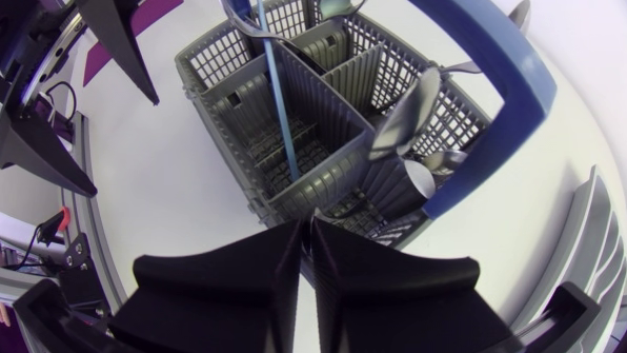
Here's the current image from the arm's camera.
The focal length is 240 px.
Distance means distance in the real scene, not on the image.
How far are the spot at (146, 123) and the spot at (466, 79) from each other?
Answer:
The actual distance between the spot at (146, 123) and the spot at (466, 79) is close to 48.2cm.
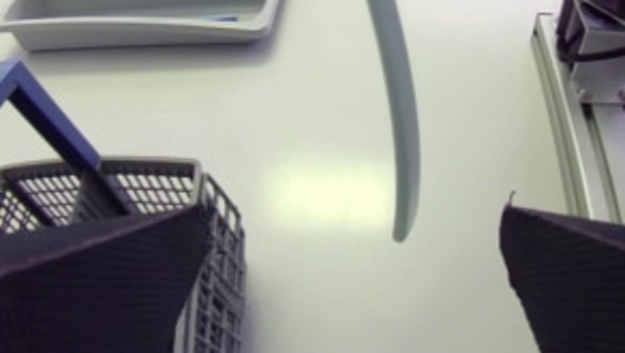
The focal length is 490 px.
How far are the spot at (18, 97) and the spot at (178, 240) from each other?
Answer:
The actual distance between the spot at (18, 97) and the spot at (178, 240) is close to 15.5cm.
